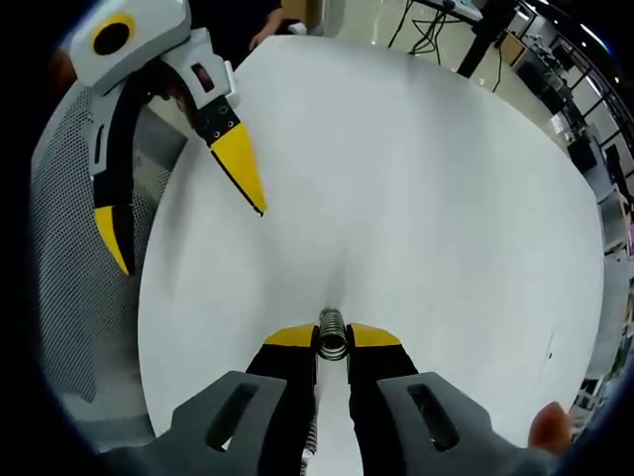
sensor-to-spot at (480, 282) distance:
164mm
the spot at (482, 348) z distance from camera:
148mm
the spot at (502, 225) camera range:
180mm
